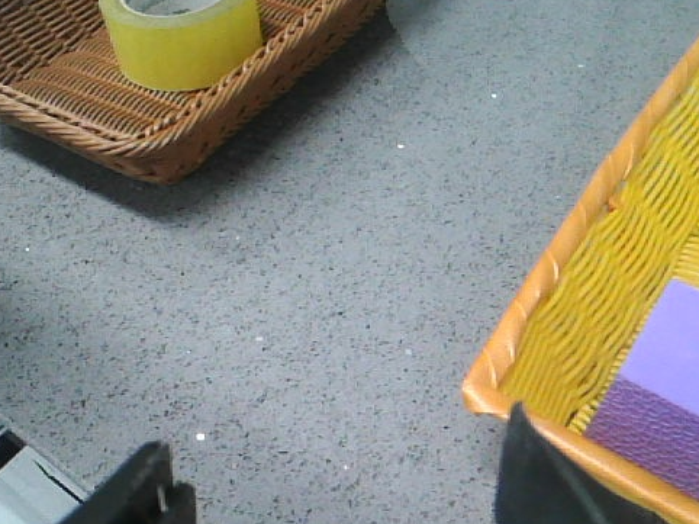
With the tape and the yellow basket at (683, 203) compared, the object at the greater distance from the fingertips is the tape.
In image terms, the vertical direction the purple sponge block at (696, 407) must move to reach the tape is up.
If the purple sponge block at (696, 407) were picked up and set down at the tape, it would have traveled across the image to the left.
